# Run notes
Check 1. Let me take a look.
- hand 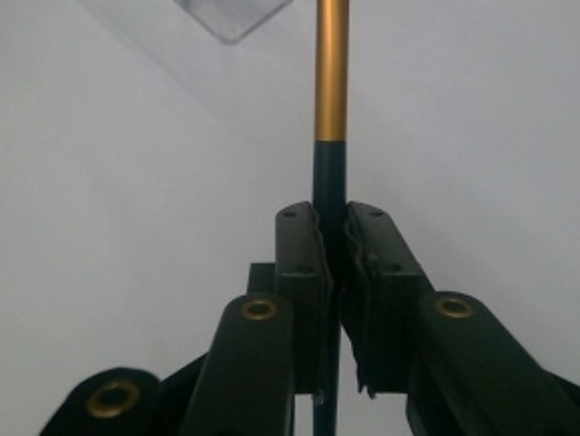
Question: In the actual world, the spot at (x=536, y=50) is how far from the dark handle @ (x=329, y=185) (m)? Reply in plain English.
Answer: It comes to 0.243 m.

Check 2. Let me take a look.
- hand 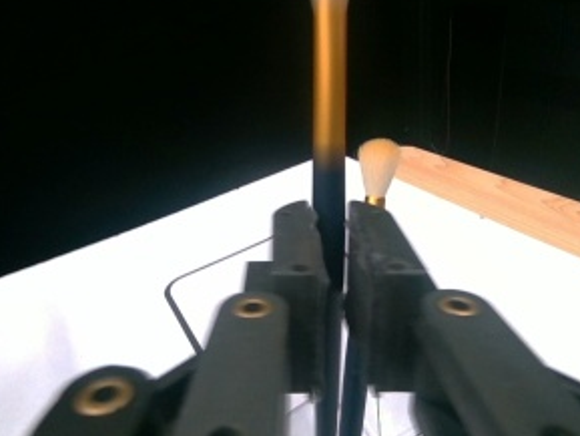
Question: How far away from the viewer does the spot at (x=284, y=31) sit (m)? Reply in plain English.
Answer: It's 1.088 m away.

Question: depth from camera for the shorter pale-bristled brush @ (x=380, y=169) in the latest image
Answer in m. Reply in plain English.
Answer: Around 0.143 m.

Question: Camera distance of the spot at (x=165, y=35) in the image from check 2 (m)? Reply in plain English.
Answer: The camera is 0.947 m from the spot at (x=165, y=35) in the image from check 2.

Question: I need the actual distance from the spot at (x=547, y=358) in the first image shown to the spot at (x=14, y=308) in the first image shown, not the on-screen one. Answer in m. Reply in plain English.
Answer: Roughly 0.262 m in a straight line.

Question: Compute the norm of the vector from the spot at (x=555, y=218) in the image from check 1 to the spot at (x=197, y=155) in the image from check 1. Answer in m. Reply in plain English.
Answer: Somewhere around 0.195 m.

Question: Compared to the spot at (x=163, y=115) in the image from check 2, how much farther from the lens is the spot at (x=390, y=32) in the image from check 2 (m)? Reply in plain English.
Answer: 0.270 m behind.

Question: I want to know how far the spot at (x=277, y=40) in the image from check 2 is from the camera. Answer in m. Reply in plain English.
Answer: I'd say 1.087 m.

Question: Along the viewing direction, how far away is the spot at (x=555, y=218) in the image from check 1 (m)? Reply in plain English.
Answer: Depth: 0.227 m.

